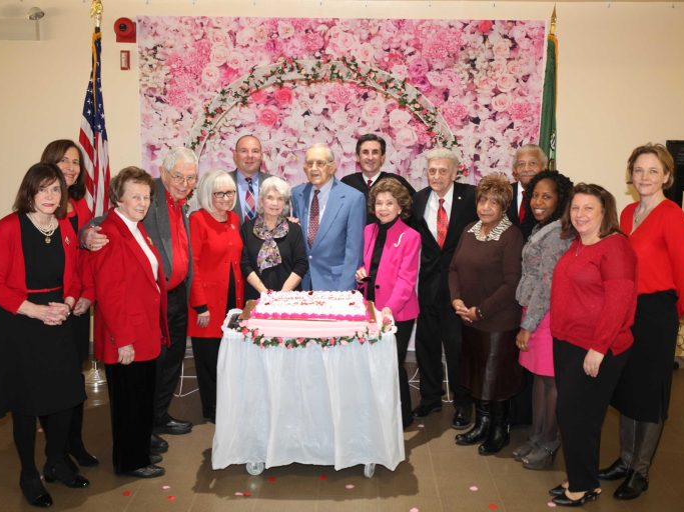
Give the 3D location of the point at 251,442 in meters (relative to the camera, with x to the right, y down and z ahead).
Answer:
(-0.50, 1.03, 3.56)

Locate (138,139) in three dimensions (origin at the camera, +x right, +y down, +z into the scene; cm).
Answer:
(-184, -105, 583)

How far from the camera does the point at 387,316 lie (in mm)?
3601

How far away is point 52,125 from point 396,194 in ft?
11.7

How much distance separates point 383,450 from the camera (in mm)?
3530

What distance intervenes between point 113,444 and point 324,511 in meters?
1.26

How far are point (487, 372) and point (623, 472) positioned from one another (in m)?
0.93

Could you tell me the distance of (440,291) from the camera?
4536mm

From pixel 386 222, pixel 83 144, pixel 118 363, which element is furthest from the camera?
pixel 83 144

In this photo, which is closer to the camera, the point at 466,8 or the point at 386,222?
the point at 386,222

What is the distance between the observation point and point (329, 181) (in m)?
4.47

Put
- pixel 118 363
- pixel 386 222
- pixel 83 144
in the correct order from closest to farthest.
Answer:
pixel 118 363 → pixel 386 222 → pixel 83 144

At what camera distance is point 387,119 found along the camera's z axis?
5.76m

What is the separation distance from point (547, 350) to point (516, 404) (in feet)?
3.14

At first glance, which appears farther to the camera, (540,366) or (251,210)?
(251,210)

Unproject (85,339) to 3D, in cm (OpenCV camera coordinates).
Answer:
(-149, 49, 376)

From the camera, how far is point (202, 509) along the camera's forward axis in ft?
10.8

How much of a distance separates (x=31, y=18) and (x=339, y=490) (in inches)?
190

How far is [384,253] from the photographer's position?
4.10 m

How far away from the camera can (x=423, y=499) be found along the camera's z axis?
11.2ft

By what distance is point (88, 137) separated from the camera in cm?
500

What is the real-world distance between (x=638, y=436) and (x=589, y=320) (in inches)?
35.2
